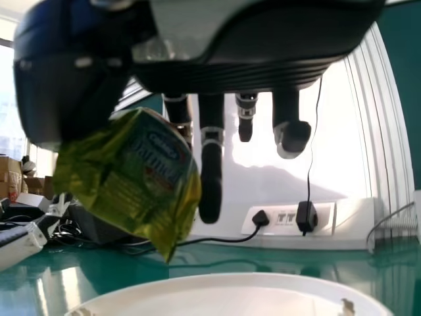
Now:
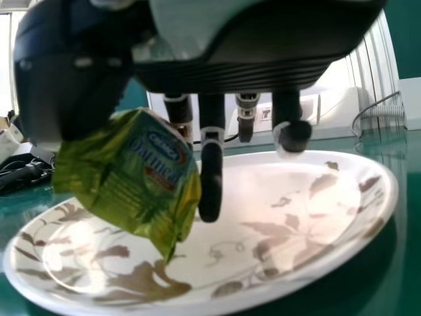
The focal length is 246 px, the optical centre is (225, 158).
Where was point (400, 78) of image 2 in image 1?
[415, 189]
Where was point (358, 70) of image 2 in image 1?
[375, 179]
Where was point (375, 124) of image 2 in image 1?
[388, 234]
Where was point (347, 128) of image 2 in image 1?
[362, 241]
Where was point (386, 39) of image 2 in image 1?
[405, 149]
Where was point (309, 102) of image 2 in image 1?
[325, 209]
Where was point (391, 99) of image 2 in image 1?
[405, 210]
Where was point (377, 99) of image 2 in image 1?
[392, 211]
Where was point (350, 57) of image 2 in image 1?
[369, 166]
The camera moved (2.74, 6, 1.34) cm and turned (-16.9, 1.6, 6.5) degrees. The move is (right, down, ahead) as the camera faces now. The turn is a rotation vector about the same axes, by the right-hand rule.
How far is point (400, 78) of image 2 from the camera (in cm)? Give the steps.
Match in image 1: (415, 189)
Lens distortion: too large to triangulate
Estimated depth ≈ 45.4 cm
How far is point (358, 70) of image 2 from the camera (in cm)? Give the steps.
Match in image 1: (375, 179)
Lens distortion: too large to triangulate
Estimated depth ≈ 50.7 cm
